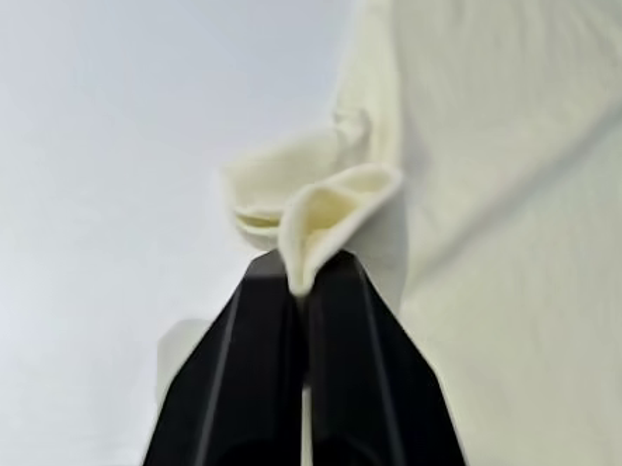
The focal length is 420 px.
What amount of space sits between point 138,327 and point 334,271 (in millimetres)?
72

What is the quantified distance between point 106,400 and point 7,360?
25 mm

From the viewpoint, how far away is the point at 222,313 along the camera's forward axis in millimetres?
70

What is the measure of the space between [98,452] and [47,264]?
0.051 m

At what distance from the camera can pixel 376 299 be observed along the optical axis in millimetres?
71

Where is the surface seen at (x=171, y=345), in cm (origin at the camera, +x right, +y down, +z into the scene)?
(-3.9, 3.2, 12.3)

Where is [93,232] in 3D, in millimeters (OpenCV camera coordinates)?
(-61, 0, 124)

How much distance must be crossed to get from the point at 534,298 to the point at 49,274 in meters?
0.190

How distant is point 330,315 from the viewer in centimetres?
6.7

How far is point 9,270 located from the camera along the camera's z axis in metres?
0.115

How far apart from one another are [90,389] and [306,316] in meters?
0.074

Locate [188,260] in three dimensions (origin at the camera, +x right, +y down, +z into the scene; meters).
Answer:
(-0.037, 0.008, 0.130)

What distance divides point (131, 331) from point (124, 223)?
0.031m

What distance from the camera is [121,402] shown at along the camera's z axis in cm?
11.5

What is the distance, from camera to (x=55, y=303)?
0.116 m

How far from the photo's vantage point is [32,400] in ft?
0.355

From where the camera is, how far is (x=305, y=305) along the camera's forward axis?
0.242ft

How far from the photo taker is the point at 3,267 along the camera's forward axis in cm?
11.5
